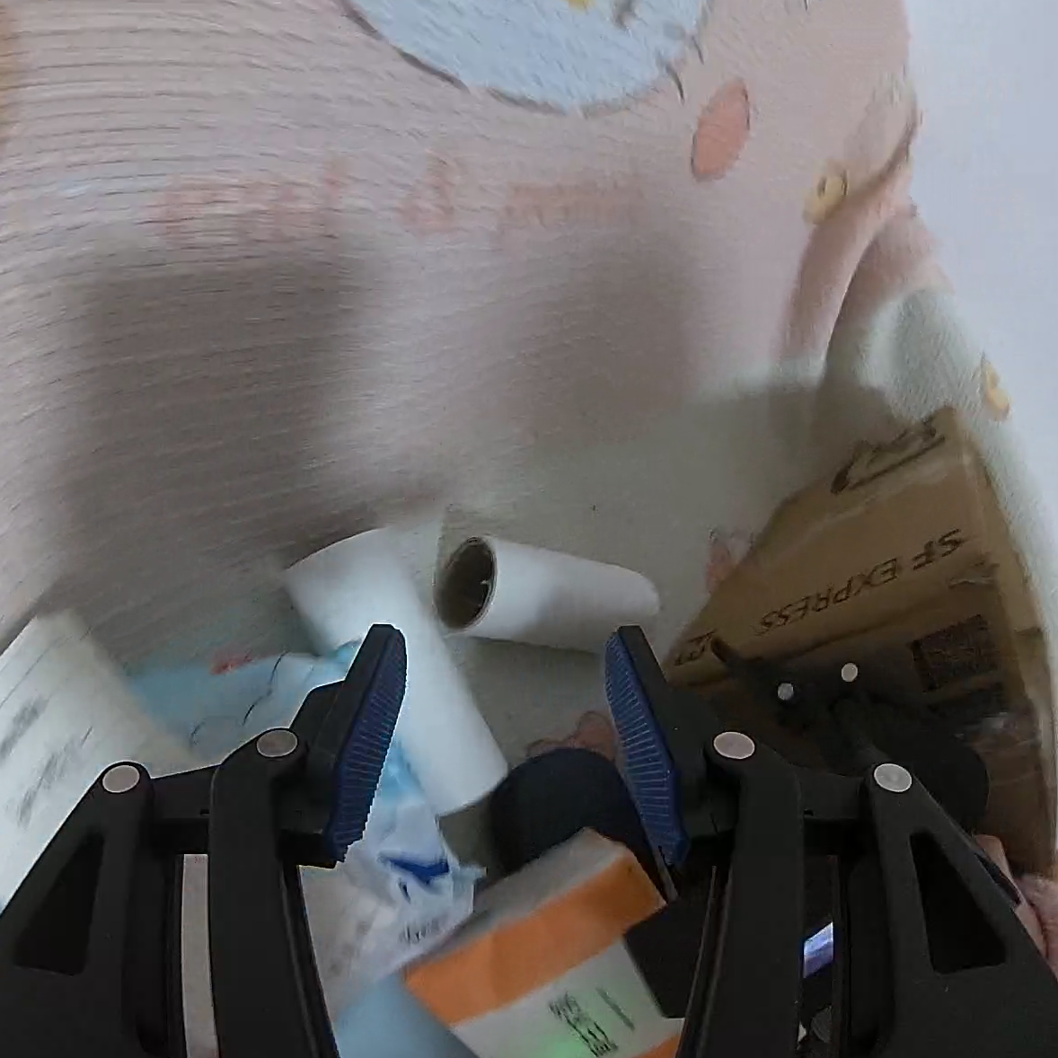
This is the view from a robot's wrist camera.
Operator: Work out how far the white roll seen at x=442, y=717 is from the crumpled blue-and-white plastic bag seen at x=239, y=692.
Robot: Approximately 68 millimeters.
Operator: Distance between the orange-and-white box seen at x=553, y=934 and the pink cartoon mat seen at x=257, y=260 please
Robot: Approximately 217 millimeters.
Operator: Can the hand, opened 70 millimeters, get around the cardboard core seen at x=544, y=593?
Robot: Yes.
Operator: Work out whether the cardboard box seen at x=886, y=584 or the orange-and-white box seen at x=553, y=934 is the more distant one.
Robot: The cardboard box.
